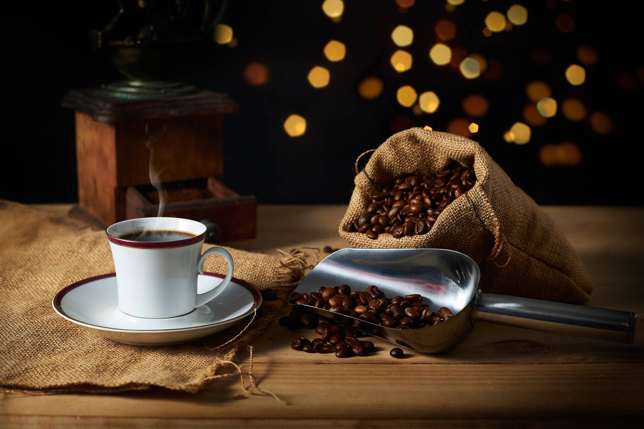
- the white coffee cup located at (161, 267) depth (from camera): 25.3 inches
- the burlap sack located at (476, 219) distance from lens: 28.2 inches
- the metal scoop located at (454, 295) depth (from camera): 27.8 inches
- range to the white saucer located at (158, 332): 24.7 inches
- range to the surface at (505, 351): 26.6 inches
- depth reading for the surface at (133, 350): 25.5 inches
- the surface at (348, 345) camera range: 26.3 inches
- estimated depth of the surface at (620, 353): 26.5 inches
